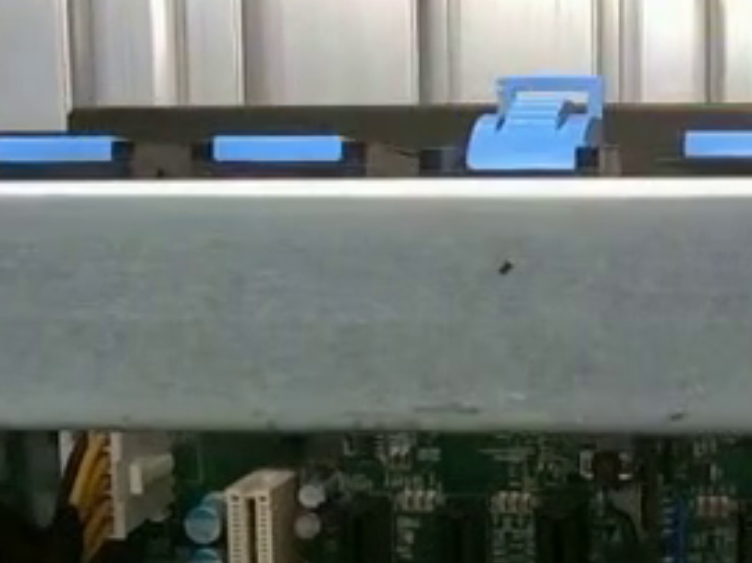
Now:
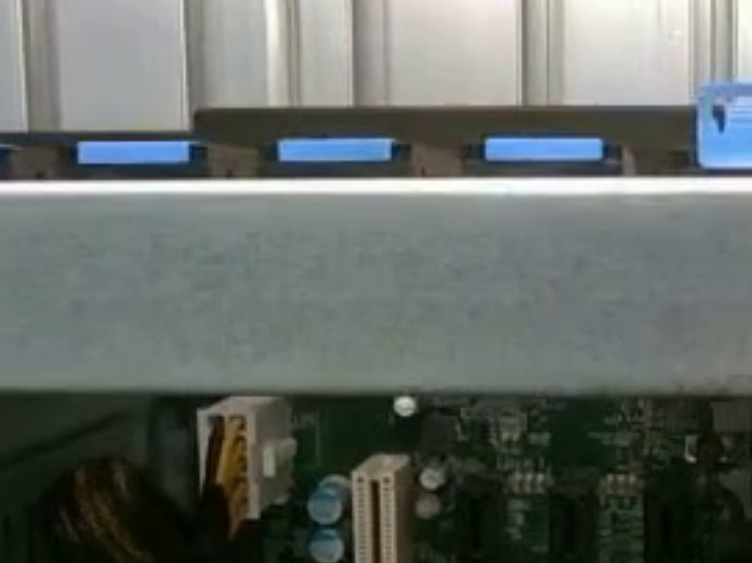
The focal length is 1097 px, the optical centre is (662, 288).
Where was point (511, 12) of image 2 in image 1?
[408, 9]
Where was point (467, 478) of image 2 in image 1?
[355, 495]
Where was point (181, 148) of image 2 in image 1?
out of view
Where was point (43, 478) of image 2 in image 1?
out of view
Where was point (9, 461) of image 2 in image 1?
out of view
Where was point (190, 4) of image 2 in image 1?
out of view
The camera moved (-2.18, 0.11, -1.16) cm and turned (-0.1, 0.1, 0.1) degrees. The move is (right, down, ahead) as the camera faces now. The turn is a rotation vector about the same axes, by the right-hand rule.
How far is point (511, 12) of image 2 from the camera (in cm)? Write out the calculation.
Same point in image 1: (408, 9)
Lens distortion: small
Without the rotation = (408, 9) rotated by (0.1, -0.1, -0.1) degrees = (405, 7)
Shift in x = 405 - 511 = -106 px
Pixels from centre = 405 - 662 = -257 px
Depth = (focal length * move right - pixels from centre * move ahead) / shift = (1097 * (-2.18) - (-257) * (-1.16)) / (-106) = (-2391.46 - 298.12) / (-106) = -2689.58 / (-106) = 25.4 cm
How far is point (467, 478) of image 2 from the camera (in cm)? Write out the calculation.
Same point in image 1: (355, 495)
Lens distortion: small
Without the rotation = (355, 495) rotated by (0.1, -0.1, -0.1) degrees = (353, 494)
Shift in x = 353 - 467 = -114 px
Pixels from centre = 353 - 662 = -309 px
Depth = (focal length * move right - pixels from centre * move ahead) / shift = (1097 * (-2.18) - (-309) * (-1.16)) / (-114) = (-2391.46 - 358.44) / (-114) = -2749.9 / (-114) = 24.1 cm
